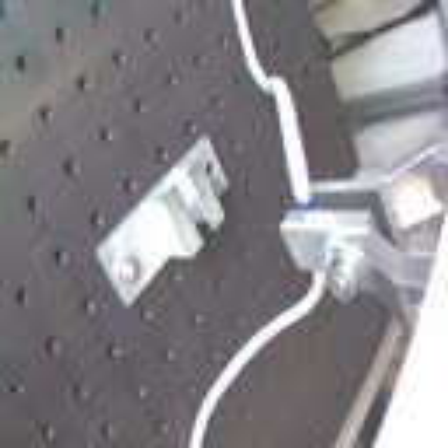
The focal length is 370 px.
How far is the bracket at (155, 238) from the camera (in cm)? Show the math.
Physical size ≈ 9.2 cm
Endpoints: (114, 283), (222, 169)
Size in pixels = √((222 − 114)² + (283 − 169)²) = 157 px
Distance from the camera = focal length × physical size / size in pixels = 370 × 9.2 / 157 = 21.7 cm
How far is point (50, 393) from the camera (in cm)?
18.4
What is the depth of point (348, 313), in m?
0.34
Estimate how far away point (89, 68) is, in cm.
19.8
